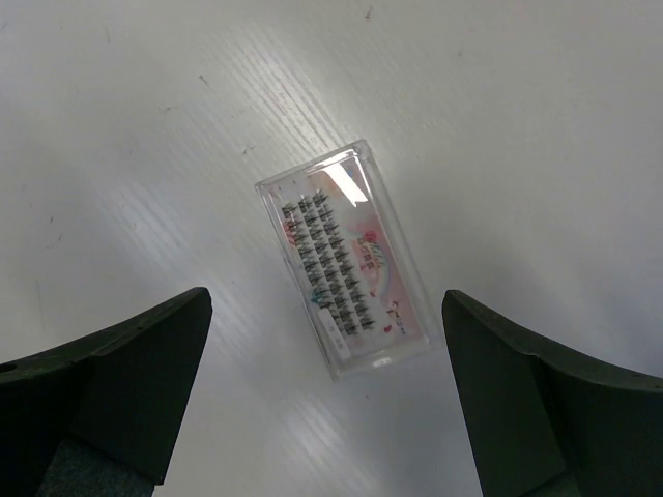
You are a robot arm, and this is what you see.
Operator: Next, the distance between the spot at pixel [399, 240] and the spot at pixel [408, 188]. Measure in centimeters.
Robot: 2.8 centimeters
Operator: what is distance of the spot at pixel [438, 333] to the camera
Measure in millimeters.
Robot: 225 millimeters
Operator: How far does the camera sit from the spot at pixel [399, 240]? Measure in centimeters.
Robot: 22.2 centimeters
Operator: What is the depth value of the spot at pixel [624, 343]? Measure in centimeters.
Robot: 21.5 centimeters
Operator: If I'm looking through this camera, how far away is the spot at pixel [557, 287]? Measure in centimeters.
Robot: 21.6 centimeters
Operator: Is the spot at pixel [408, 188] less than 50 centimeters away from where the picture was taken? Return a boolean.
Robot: true
